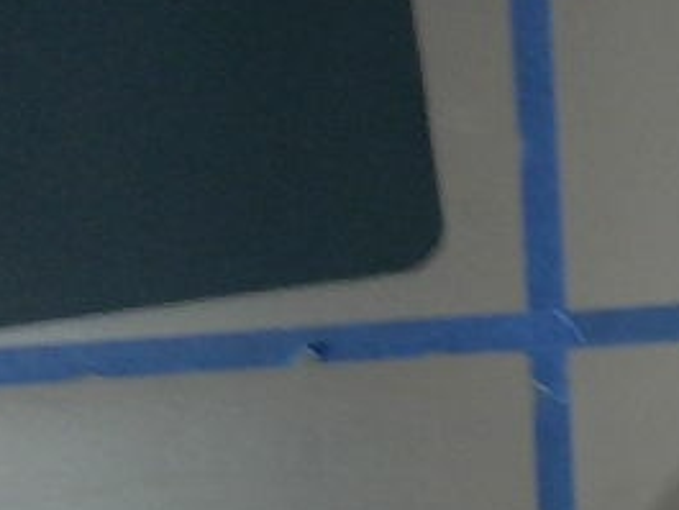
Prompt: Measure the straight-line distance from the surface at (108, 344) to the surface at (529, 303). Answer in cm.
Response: 10.6 cm

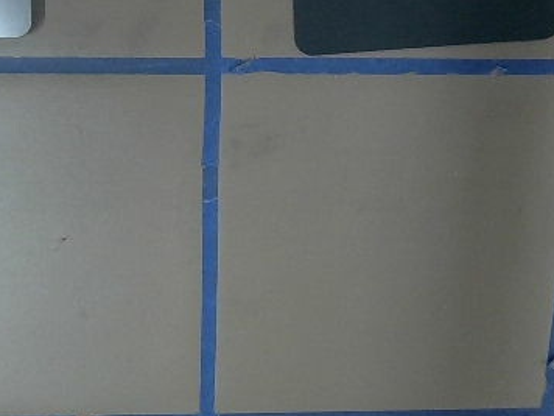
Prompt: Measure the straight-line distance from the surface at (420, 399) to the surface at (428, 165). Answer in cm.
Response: 16.6 cm

